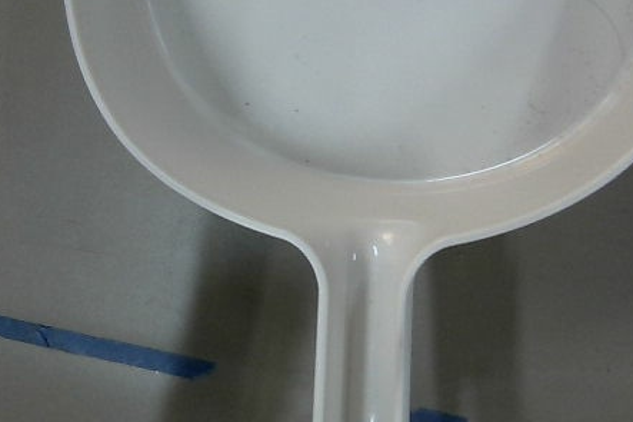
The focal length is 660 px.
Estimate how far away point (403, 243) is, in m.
0.21
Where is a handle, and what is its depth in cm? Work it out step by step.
Pixel: (365, 268)
Edge pixels: (314, 404), (408, 405)
Size in pixels = √((408 - 314)² + (405 - 404)²) = 94 px
Physical size ≈ 2.9 cm
Distance = focal length × physical size / size in pixels = 660 × 2.9 / 94 = 20.4 cm
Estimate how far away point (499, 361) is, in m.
0.27
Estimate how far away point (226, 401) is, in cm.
29.2
